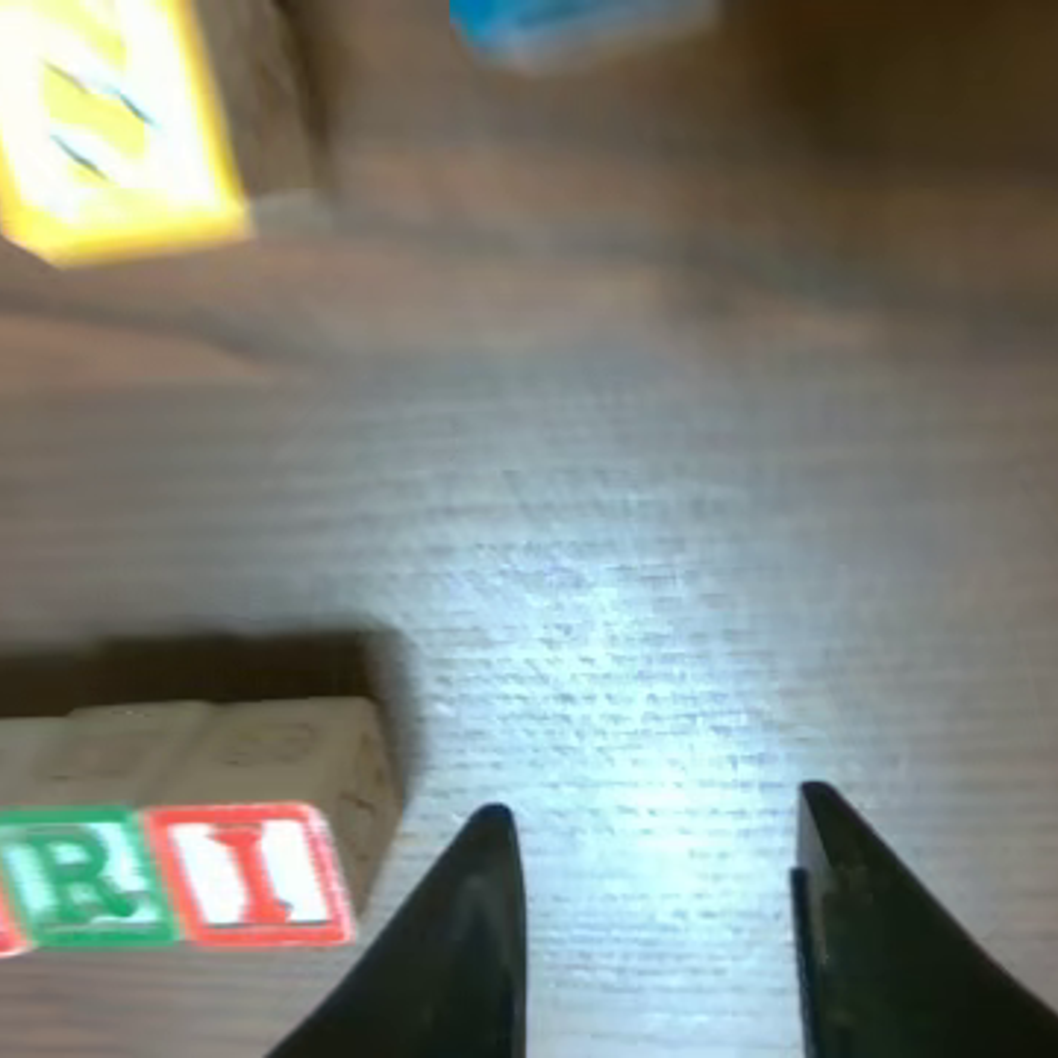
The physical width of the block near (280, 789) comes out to 0.042m.
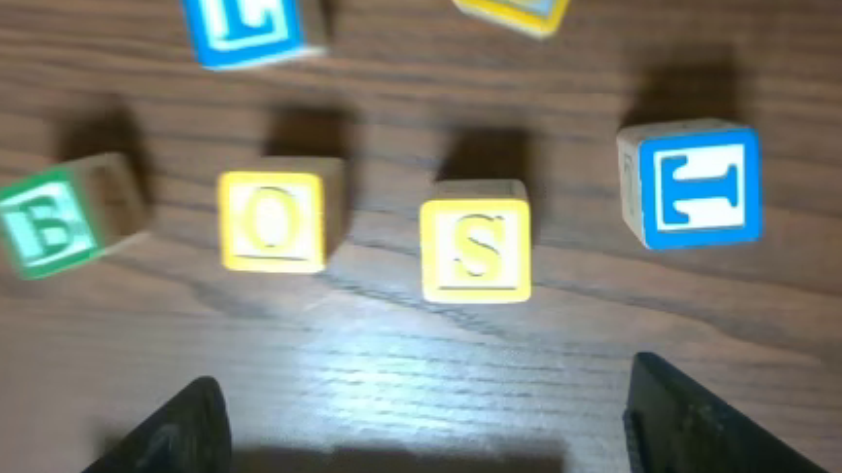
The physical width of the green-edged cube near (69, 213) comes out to 0.029m.
